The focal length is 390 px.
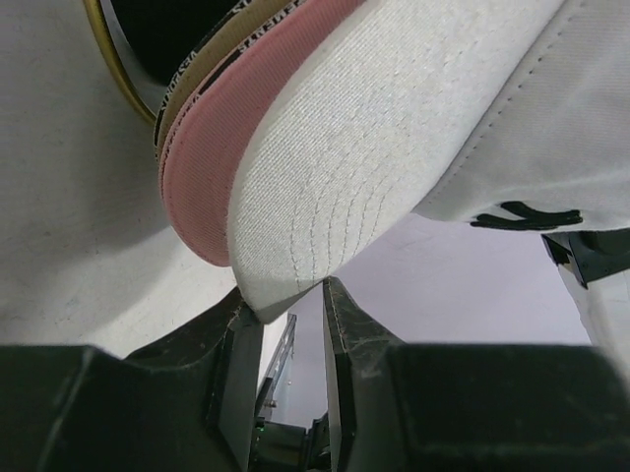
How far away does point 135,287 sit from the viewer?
7.28 inches

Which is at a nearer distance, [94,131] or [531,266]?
[94,131]

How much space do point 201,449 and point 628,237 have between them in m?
0.345

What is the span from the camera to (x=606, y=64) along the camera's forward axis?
0.333 feet

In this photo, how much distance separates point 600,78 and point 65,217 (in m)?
0.172

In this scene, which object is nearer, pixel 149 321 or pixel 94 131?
pixel 94 131

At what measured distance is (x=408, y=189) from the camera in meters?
0.112

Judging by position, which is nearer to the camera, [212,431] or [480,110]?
[212,431]

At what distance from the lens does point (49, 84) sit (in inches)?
4.83

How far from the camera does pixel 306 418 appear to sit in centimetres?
76.5

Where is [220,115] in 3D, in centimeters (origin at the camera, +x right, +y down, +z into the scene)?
(-2.2, -3.1, 9.7)

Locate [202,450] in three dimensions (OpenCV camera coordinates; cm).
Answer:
(-2.0, 3.9, 7.1)

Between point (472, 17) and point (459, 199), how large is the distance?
2.65 inches

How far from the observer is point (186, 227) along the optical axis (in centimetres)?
11.7

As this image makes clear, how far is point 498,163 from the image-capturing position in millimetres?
124

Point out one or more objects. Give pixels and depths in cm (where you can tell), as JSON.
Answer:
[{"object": "gold wire stand", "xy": [108, 48]}, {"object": "tan brim", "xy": [194, 83]}, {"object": "white brim", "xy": [345, 167], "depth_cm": 9.3}, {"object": "pink brim", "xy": [212, 167], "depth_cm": 10.5}]

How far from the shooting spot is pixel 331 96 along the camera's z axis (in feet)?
0.258

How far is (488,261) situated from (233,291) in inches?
24.76
